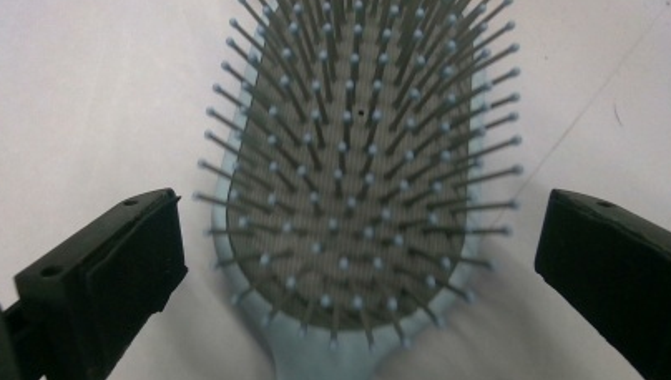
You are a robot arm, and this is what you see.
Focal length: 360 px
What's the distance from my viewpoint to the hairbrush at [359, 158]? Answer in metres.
0.108 metres
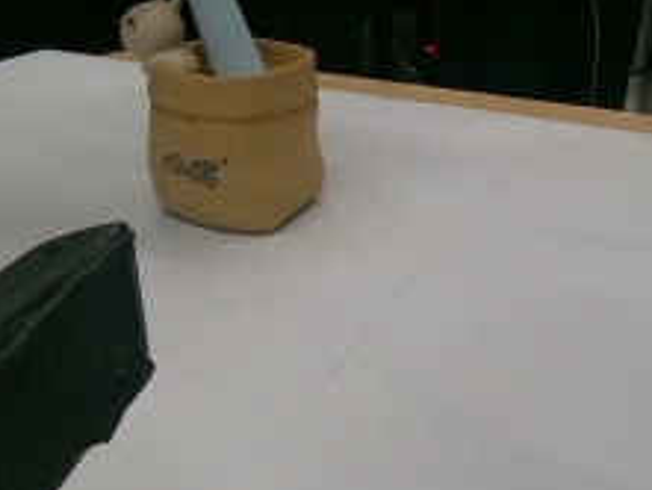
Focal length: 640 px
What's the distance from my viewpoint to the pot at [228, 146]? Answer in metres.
0.287 metres
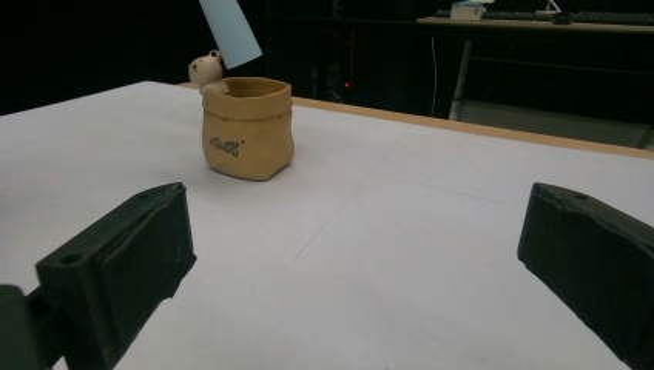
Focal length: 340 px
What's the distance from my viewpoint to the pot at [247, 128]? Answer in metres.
0.276 metres
